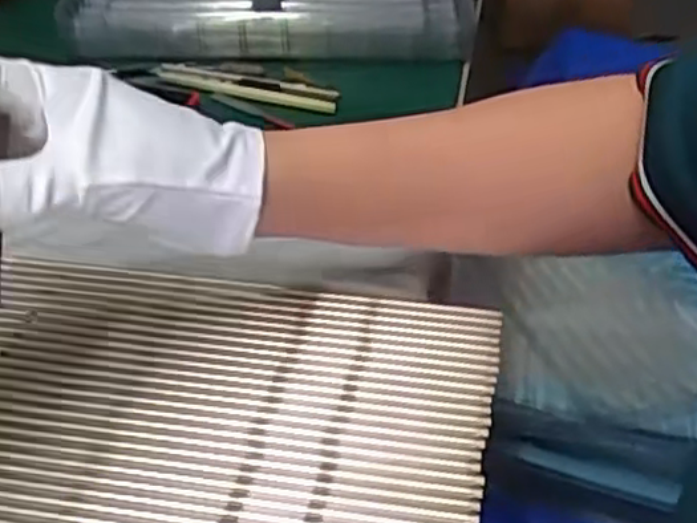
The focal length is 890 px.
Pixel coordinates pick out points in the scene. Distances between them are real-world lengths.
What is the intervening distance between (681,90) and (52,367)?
11.24 inches

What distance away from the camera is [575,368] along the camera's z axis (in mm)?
741

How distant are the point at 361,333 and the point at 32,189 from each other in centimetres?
16.4

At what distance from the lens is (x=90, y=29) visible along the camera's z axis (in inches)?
23.12

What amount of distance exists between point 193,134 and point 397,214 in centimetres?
9.8

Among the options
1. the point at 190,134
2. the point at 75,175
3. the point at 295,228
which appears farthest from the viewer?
the point at 295,228

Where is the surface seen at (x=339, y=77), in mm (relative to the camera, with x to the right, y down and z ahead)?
(-6, -121, 587)

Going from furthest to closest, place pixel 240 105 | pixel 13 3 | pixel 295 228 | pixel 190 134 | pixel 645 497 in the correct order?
1. pixel 645 497
2. pixel 13 3
3. pixel 240 105
4. pixel 295 228
5. pixel 190 134

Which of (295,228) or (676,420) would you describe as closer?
(295,228)

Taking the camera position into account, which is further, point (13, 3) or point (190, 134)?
point (13, 3)

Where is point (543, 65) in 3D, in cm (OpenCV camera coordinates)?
(31.8, -31.9, 145.4)

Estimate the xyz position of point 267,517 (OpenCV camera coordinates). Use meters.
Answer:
(-0.030, 0.095, 0.328)

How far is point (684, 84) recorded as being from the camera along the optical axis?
0.355m

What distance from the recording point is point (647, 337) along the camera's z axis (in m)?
0.770

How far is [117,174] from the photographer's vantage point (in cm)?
31.3

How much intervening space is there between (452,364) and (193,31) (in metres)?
0.333

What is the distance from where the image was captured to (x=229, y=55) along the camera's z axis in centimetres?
60.6

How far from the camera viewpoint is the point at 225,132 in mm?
346

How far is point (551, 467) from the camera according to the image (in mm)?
795

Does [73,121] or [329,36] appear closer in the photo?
[73,121]

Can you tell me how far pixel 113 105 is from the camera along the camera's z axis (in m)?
0.330

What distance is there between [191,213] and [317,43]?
306 mm

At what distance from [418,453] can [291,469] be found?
1.99 inches
